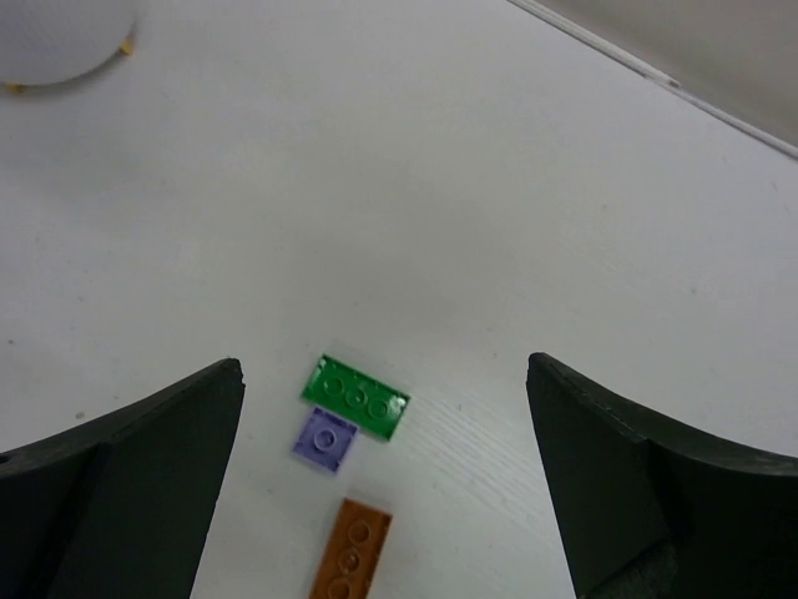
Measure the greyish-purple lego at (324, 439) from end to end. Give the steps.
Physical span ≈ 2.9 cm
Edges: (314, 461), (336, 417)
Apparent span = sqrt((336 - 314)^2 + (461 - 417)^2) = 49 px
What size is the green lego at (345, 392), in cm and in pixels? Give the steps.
Physical span ≈ 6.2 cm
Edges: (312, 376), (398, 419)
Apparent span = sqrt((398 - 312)^2 + (419 - 376)^2) = 96 px
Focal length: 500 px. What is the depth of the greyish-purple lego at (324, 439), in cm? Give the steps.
Depth = focal length * physical span / apparent span = 500 * 2.9 / 49 = 29.6 cm
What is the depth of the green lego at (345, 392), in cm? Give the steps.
Depth = focal length * physical span / apparent span = 500 * 6.2 / 96 = 32.3 cm
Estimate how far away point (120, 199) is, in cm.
36.0
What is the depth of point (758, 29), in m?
0.40
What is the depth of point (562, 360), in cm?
34.6
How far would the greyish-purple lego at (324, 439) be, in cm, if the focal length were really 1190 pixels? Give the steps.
Depth = focal length * physical span / apparent span = 1190 * 2.9 / 49 = 70.4 cm
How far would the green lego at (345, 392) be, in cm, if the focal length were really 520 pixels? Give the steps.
Depth = focal length * physical span / apparent span = 520 * 6.2 / 96 = 33.6 cm
